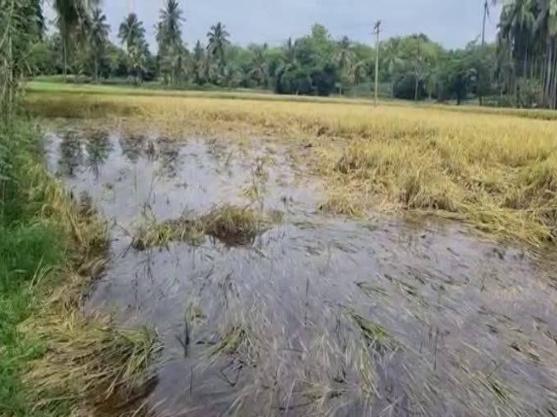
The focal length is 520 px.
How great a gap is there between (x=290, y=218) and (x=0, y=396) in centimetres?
482

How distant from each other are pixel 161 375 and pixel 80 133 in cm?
1349

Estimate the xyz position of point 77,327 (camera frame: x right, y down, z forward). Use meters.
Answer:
(-1.28, 0.75, 3.33)

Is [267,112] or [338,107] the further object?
[338,107]

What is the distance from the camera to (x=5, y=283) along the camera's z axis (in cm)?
341

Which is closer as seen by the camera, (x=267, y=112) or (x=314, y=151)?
(x=314, y=151)

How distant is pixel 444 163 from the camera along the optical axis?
385 inches

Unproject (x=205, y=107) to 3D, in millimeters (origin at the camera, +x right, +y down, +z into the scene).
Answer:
(-3510, -4819, 25041)

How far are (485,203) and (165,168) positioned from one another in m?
5.92

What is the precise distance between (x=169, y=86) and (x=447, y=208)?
5188cm

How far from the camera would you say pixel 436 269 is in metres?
5.09

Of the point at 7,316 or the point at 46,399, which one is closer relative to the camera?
the point at 46,399

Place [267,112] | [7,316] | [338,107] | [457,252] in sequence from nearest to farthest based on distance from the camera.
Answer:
1. [7,316]
2. [457,252]
3. [267,112]
4. [338,107]

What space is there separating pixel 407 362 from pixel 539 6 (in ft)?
140

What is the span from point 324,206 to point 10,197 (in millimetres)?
4037

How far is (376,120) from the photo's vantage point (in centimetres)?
1832

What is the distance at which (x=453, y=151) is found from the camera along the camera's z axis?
10639 mm

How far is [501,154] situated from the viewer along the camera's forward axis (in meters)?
10.2

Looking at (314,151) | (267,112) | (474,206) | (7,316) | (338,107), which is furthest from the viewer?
(338,107)

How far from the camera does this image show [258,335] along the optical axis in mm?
3491

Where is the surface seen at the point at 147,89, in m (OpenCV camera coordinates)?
(-11.76, -10.63, 46.93)

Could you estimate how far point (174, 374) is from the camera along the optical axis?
2.98 m

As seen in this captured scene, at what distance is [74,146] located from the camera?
12.7m
